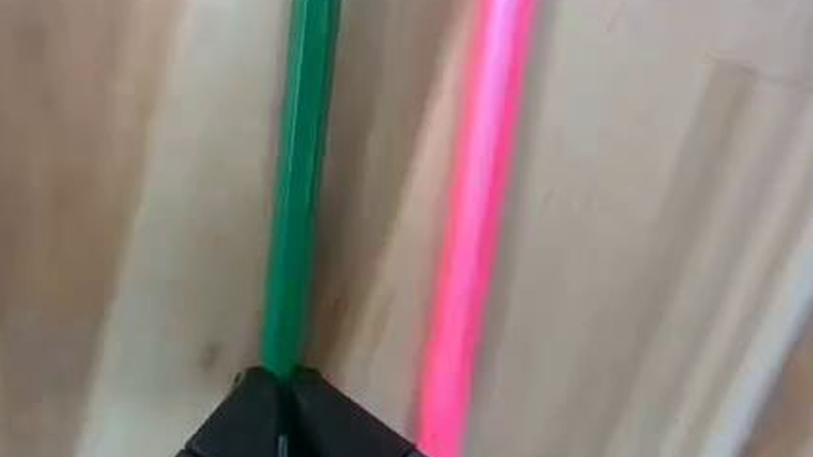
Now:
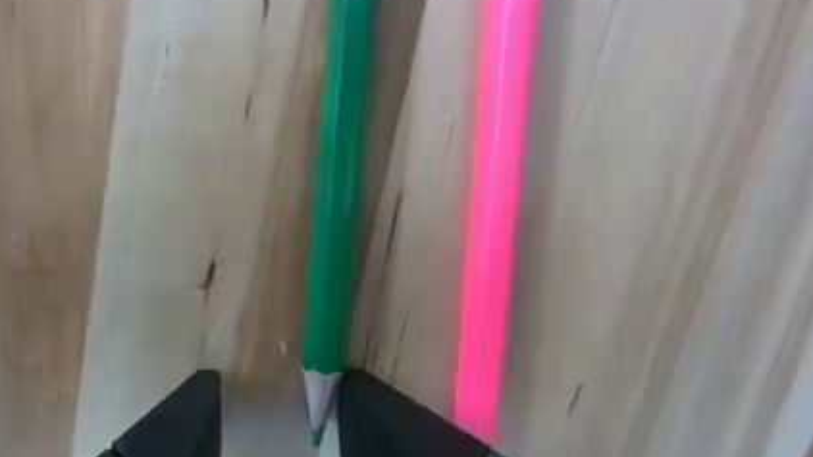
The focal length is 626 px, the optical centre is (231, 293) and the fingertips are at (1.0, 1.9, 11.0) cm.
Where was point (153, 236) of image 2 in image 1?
[161, 316]
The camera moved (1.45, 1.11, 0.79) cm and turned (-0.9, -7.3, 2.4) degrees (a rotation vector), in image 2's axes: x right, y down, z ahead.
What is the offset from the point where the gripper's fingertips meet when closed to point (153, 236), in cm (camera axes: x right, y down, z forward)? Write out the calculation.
Same point in image 1: (161, 316)
Lens distortion: small
With the camera's turn undone = (161, 316) rotated by (0.9, 7.3, -2.4) degrees = (242, 307)
Parallax in x = 242 - 153 = 89 px
Pixels from centre = 242 - 231 = 11 px
Depth = (focal length · move right - pixels from centre · move ahead) / parallax = (626 · 1.45 - 11 · 0.79) / 89 = (907.7 - 8.69) / 89 = 899.01 / 89 = 10.1 cm
Right of the camera = (x - centre x) · depth / focal length = (153 - 231) · 10.1 / 626 = -1.3 cm
Down from the camera = (y - centre y) · depth / focal length = (236 - 293) · 10.1 / 626 = -0.9 cm
Offset = (right, down, depth) - fingertips = (-1.3, -0.9, 10.1) - (1.0, 1.9, 11.0) = (-2.3, -2.8, -0.9) cm
If I closed now, would that point be between the fingertips? no
